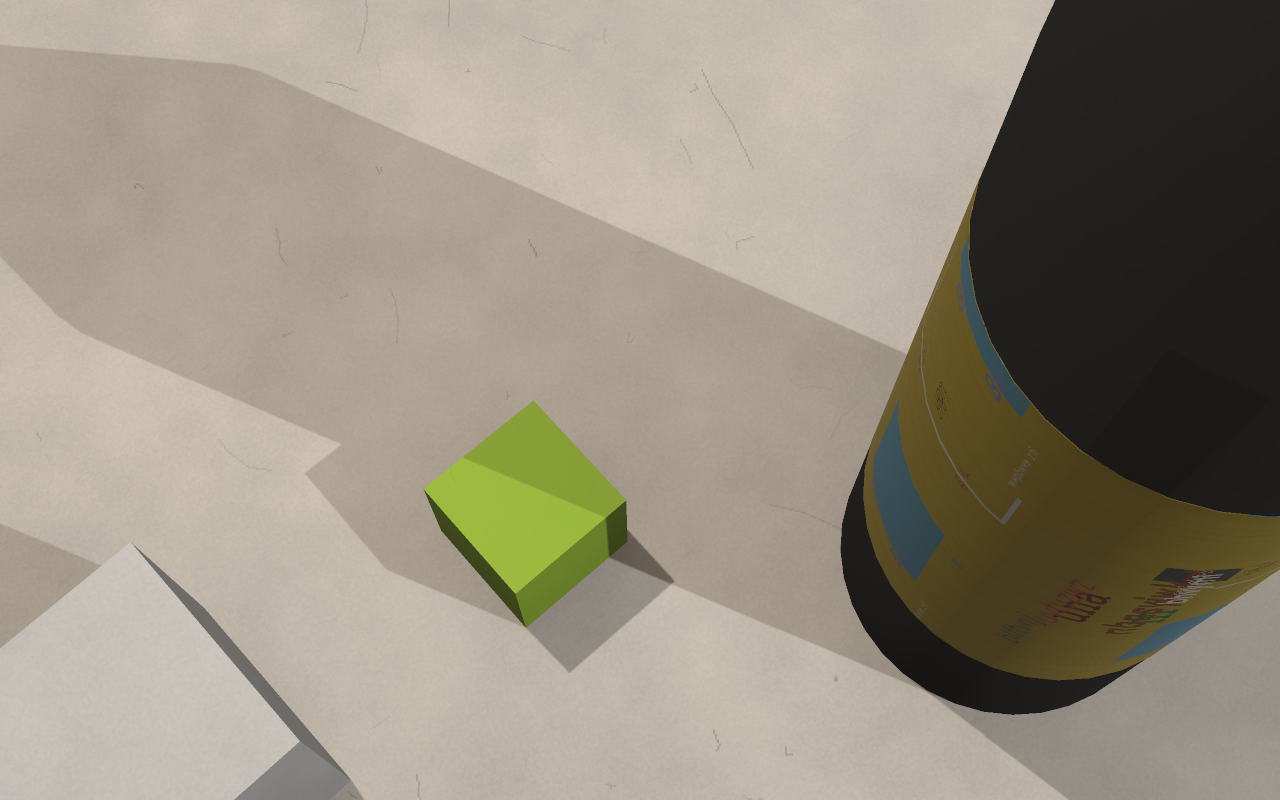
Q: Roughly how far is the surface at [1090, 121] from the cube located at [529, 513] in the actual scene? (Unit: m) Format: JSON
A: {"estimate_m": 0.180}
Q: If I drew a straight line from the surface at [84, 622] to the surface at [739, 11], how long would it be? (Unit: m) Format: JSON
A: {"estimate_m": 0.236}
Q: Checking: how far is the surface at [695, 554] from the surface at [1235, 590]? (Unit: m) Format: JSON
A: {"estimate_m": 0.139}
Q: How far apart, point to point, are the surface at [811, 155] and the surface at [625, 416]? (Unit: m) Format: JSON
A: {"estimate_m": 0.089}
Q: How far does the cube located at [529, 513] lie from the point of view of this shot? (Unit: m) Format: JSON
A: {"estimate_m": 0.324}
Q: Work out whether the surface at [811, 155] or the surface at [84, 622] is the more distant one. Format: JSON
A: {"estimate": "surface at [811, 155]"}
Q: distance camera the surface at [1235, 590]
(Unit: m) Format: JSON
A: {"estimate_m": 0.243}
